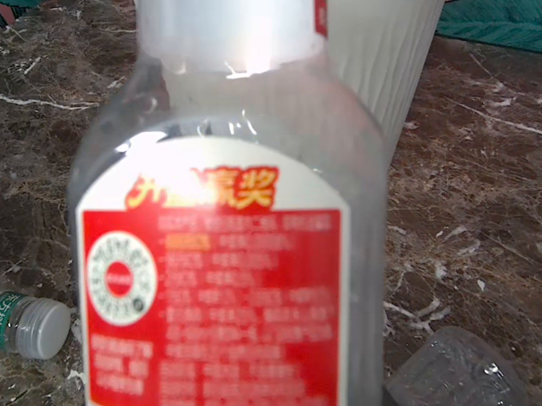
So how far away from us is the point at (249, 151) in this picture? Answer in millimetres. 67 millimetres
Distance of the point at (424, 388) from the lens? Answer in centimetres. 26.4 centimetres
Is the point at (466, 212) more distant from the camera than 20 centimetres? yes
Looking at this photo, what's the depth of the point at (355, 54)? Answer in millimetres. 257 millimetres
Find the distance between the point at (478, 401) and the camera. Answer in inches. 10.1 inches
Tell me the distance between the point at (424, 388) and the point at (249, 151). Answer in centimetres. 24.3 centimetres
